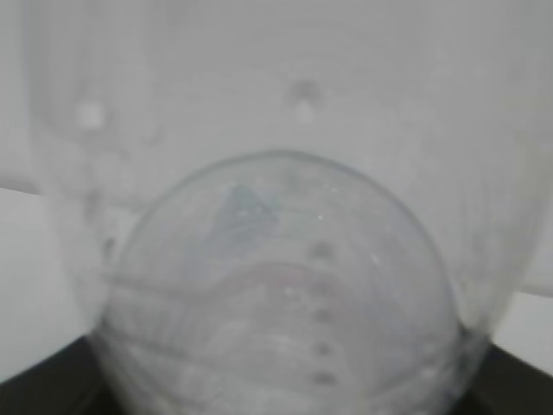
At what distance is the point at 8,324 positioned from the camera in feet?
1.22

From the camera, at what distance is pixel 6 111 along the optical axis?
48.5cm

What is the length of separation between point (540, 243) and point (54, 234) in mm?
511

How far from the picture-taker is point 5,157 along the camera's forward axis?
1.723 feet

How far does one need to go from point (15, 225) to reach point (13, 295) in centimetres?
12.5

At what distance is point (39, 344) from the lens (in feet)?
1.17

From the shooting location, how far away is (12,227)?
492mm

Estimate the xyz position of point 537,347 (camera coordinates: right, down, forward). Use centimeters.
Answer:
(22.4, 13.5, 36.9)

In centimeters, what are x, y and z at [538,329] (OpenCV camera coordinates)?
(23.6, 12.5, 38.8)

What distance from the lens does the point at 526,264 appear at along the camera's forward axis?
0.43m

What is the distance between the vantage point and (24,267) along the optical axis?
436 millimetres

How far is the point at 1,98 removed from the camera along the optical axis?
0.47m

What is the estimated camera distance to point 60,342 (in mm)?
360

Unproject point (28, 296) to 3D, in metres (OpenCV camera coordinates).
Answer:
(-0.235, 0.099, 0.402)
